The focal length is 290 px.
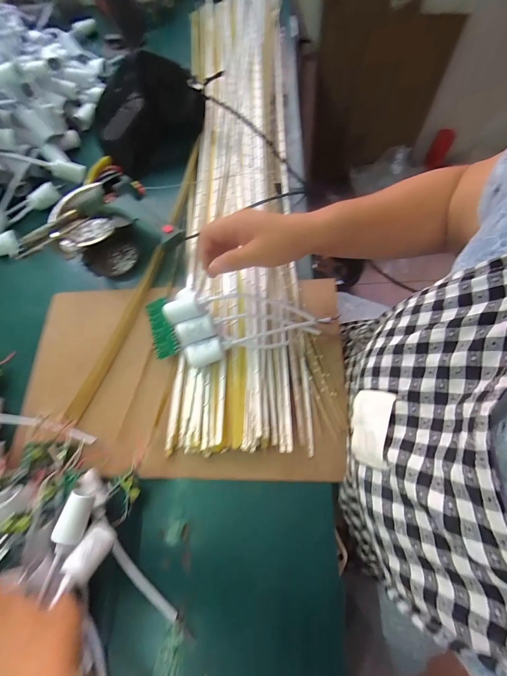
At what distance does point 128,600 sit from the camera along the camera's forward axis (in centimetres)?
35.7

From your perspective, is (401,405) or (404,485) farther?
(401,405)

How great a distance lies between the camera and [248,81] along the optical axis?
1.759 ft

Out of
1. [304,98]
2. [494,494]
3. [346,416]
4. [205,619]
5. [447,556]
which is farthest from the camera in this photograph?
[304,98]

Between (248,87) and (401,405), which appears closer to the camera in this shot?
(401,405)

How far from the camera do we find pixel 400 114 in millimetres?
1152

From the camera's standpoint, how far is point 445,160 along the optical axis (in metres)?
1.053

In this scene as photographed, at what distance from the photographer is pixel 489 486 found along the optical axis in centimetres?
14.7

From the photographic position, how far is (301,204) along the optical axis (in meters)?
0.469

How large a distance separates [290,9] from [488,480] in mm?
868

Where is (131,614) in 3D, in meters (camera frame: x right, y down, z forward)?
(-0.147, 0.334, 0.349)

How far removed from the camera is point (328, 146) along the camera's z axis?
1.217 metres

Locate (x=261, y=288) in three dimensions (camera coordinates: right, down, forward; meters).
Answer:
(0.012, -0.070, 0.407)

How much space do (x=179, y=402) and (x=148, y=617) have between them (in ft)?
0.866

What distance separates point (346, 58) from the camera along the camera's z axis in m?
0.836

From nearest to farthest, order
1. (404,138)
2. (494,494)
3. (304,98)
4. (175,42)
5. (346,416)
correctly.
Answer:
1. (494,494)
2. (346,416)
3. (175,42)
4. (304,98)
5. (404,138)

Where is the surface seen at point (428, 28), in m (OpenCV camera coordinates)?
(0.503, -0.889, 0.829)

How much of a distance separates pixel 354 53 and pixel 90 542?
4.058 ft

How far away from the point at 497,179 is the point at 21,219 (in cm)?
68.1

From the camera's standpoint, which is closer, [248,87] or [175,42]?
[248,87]

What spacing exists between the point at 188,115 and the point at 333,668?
84.5cm

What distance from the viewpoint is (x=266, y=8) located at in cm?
56.2

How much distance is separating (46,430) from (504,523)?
0.447m
